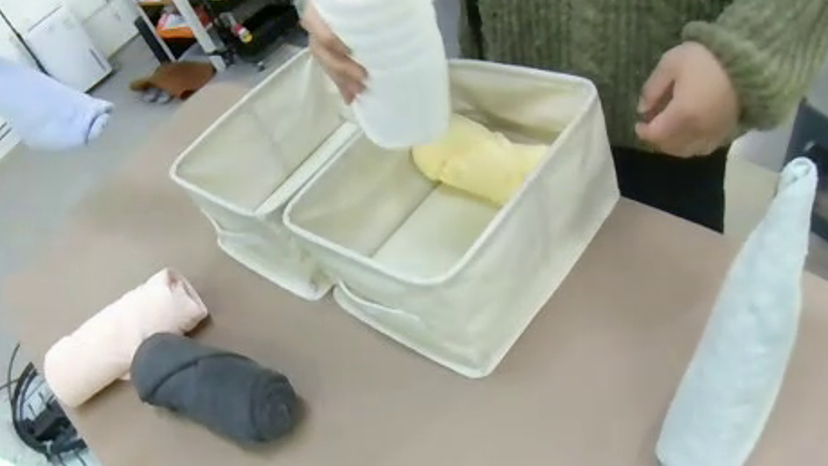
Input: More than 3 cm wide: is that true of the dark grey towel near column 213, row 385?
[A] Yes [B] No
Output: [A]
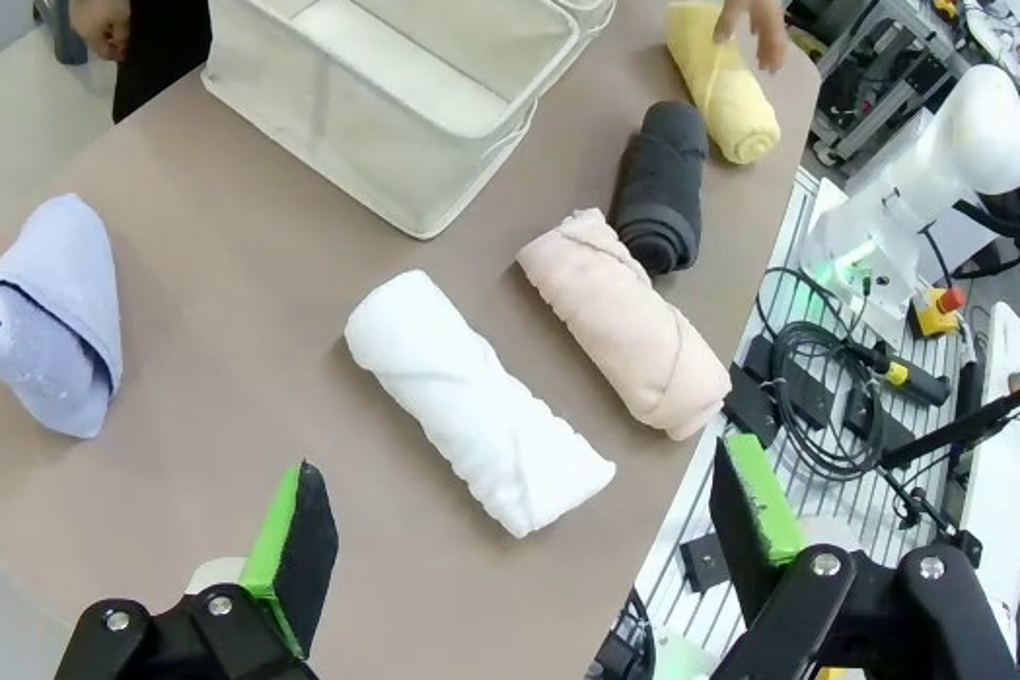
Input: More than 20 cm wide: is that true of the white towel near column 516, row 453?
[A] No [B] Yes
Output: [A]
